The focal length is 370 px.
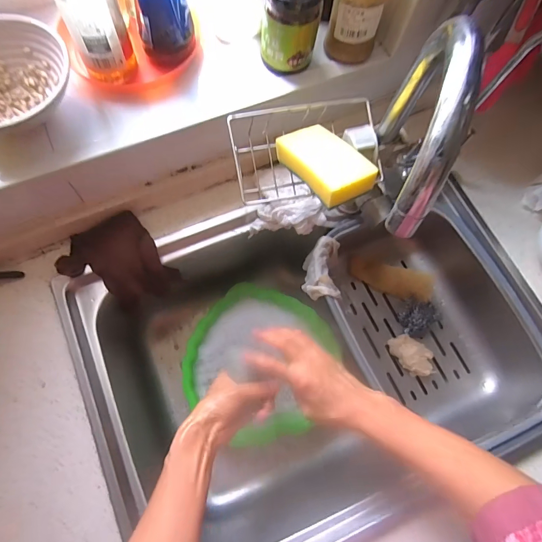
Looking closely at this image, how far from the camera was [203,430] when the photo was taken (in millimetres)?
415

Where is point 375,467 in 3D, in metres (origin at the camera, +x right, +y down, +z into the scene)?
(0.177, 0.340, 0.646)

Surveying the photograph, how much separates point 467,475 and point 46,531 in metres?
0.457

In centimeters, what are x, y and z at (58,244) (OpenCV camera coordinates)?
(-30.2, -3.7, 50.1)

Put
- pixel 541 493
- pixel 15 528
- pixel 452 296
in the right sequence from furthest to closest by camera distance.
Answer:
pixel 452 296
pixel 15 528
pixel 541 493

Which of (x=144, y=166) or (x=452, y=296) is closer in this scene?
(x=144, y=166)

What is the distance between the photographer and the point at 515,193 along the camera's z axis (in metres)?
0.596

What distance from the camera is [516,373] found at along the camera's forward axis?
56.7cm

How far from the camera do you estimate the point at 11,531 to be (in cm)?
40.1

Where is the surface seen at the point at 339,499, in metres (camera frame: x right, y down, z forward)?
(0.116, 0.398, 0.645)

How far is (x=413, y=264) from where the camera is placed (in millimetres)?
660

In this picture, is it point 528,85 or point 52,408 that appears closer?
point 52,408

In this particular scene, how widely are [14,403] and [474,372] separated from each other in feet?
2.181

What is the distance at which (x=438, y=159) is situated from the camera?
24.9 cm

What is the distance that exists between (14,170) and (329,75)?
0.416m

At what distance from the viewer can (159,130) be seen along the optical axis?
476 millimetres

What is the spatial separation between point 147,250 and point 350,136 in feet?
1.008

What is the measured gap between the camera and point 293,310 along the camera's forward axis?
659mm

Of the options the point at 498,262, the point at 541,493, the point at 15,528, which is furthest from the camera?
the point at 498,262

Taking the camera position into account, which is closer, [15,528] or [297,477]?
[15,528]

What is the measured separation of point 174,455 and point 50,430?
171 mm

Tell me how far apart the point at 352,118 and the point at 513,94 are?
0.372m

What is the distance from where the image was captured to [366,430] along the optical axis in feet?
1.311
